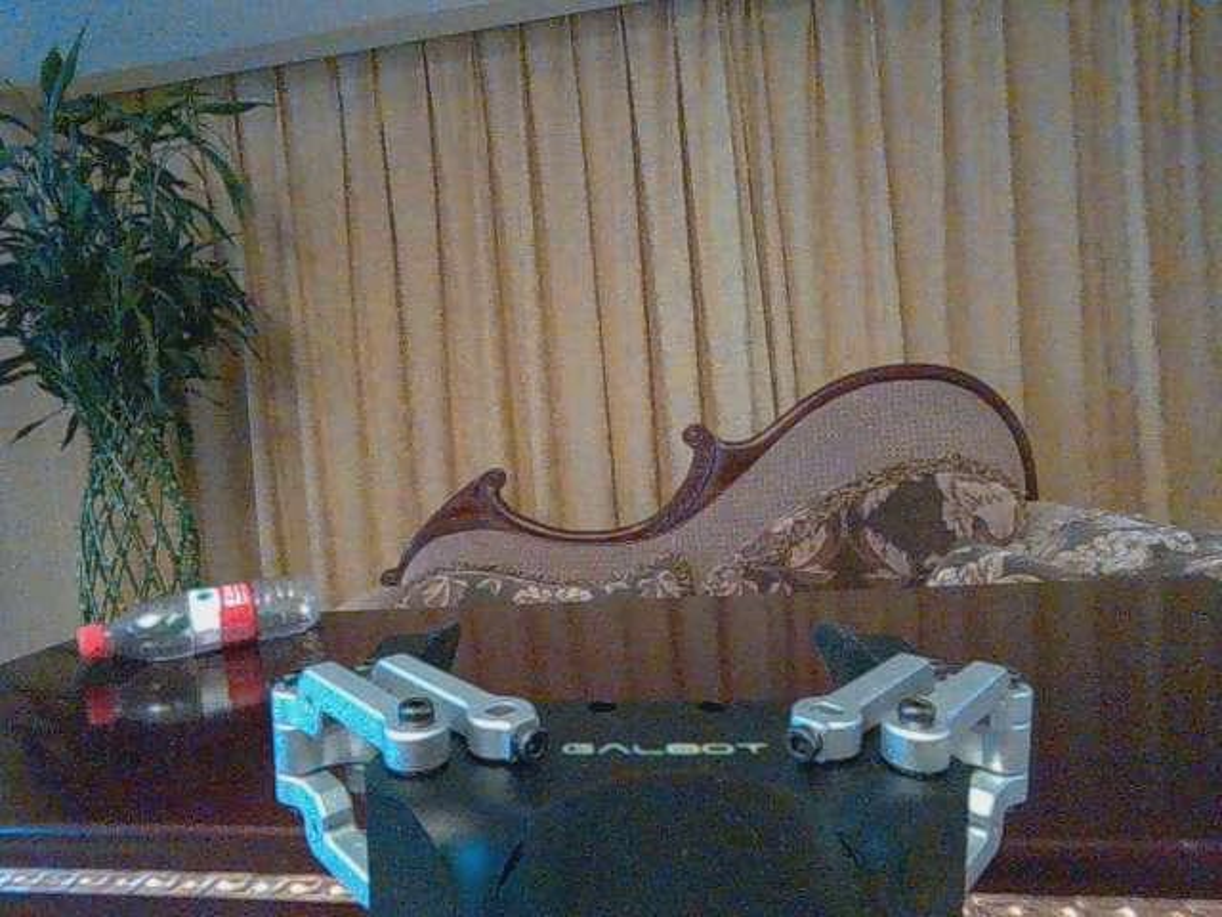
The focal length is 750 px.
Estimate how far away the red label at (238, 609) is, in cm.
73.7
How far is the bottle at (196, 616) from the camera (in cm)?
72.6
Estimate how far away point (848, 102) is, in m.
2.35
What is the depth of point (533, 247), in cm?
250.7
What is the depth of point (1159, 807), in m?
0.35
